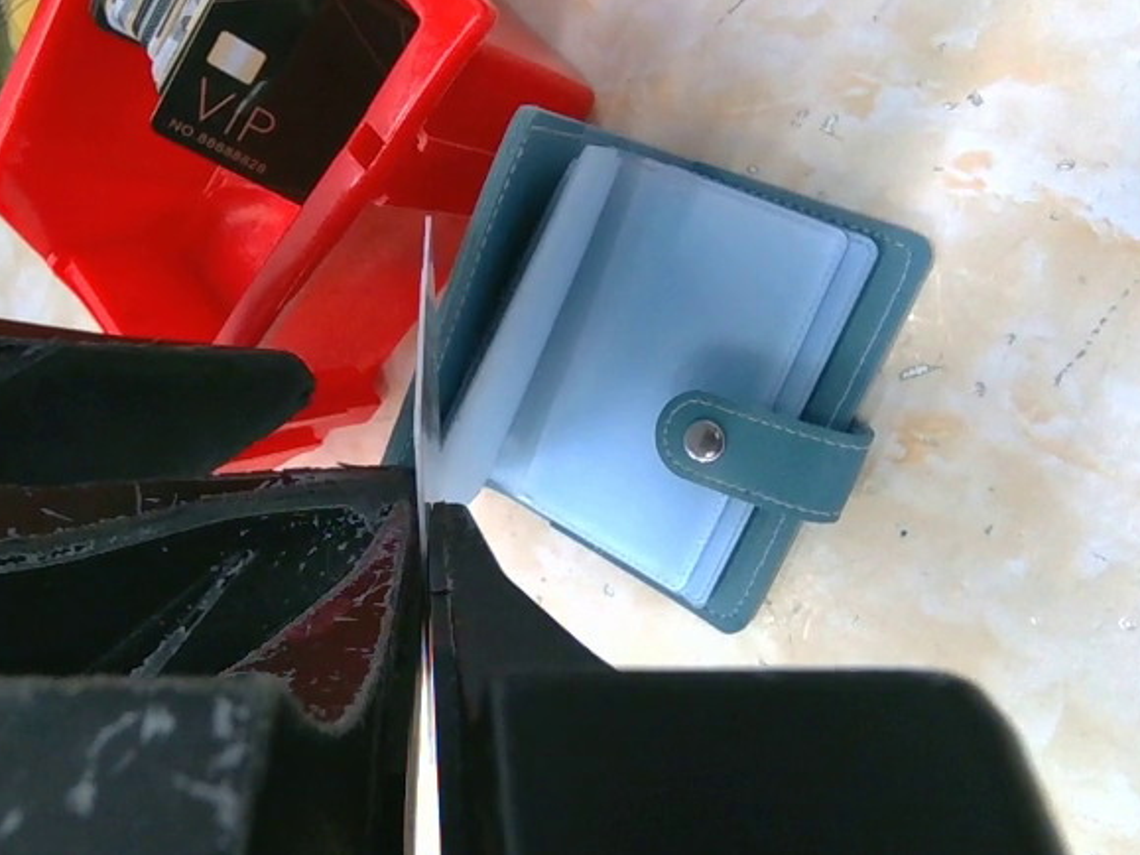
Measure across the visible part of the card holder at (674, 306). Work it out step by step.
Physical size: about 9.0 cm
Edge pixels: (596, 548), (722, 170)
Apparent size = sqrt((722 - 596)^2 + (548 - 170)^2) = 398 px
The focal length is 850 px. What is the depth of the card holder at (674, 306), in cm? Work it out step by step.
Distance = focal length * physical size / apparent size = 850 * 9.0 / 398 = 19.2 cm
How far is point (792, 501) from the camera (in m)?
0.175
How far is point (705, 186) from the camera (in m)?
0.178
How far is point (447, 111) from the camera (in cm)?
17.2
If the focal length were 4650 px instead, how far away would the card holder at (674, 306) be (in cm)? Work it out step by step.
Distance = focal length * physical size / apparent size = 4650 * 9.0 / 398 = 105.2 cm
